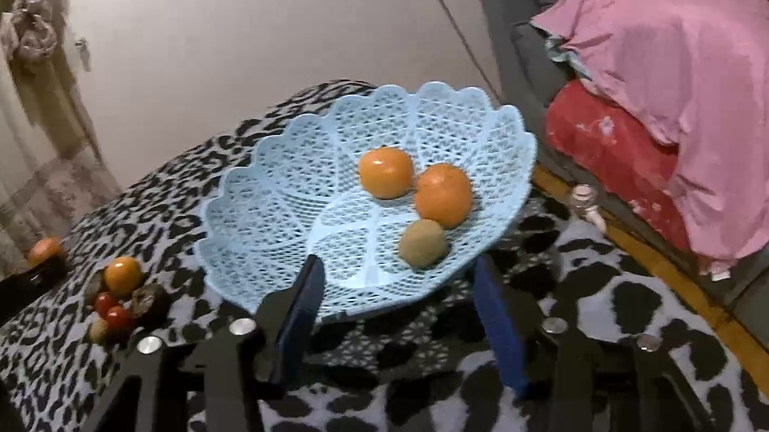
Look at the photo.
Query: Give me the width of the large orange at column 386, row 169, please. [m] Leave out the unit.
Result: 0.040
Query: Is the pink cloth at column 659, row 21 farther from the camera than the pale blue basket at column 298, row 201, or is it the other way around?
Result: pink cloth
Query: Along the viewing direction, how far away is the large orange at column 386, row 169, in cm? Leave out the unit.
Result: 23.1
